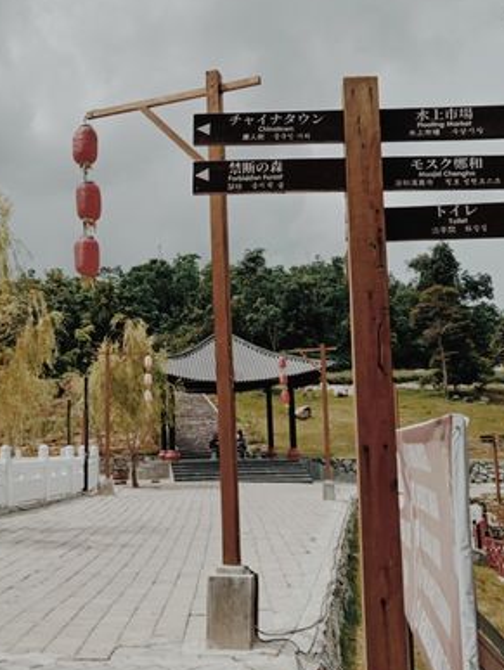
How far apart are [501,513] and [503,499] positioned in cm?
342

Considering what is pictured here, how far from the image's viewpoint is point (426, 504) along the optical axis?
2.91m

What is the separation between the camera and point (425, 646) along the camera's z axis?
10.5 ft

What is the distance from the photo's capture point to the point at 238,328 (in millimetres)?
72561

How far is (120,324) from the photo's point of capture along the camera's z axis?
5638cm

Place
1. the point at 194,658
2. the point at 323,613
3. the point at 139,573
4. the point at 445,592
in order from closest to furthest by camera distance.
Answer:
the point at 445,592, the point at 194,658, the point at 323,613, the point at 139,573

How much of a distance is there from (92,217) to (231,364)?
254 centimetres

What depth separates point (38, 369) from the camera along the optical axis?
13338mm

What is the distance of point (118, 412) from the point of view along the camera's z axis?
25333 mm

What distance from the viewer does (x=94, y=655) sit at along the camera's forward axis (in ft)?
17.8

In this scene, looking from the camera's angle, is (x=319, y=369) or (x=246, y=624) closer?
(x=246, y=624)

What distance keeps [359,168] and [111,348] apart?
22890 mm

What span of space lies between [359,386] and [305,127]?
121 cm

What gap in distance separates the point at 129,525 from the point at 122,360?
1165cm

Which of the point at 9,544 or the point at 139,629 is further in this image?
the point at 9,544

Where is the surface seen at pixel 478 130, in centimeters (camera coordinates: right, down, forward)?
(100, -91, 334)

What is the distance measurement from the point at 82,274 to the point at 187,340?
60.9 meters

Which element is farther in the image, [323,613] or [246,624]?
[323,613]

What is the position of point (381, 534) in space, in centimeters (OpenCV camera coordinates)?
(53, 82, 316)

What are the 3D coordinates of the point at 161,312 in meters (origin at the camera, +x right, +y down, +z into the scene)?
(-9.61, -2.42, 78.38)

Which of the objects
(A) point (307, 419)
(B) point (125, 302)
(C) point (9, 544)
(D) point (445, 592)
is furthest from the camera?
(B) point (125, 302)

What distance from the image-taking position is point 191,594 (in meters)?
7.66

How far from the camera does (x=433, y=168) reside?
3352 mm
